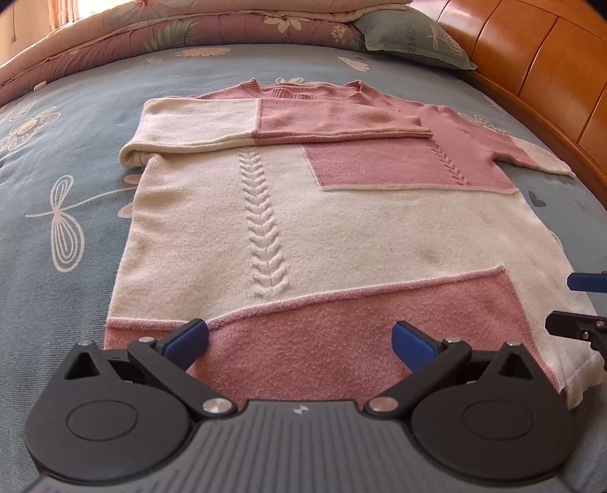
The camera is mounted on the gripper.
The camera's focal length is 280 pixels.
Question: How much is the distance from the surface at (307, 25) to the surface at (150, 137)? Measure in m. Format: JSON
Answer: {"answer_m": 0.770}

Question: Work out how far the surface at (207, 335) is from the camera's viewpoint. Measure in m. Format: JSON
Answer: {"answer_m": 0.136}

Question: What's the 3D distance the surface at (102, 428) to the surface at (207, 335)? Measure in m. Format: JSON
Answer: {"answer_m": 0.095}

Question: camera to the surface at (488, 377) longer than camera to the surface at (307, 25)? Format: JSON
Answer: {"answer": false}

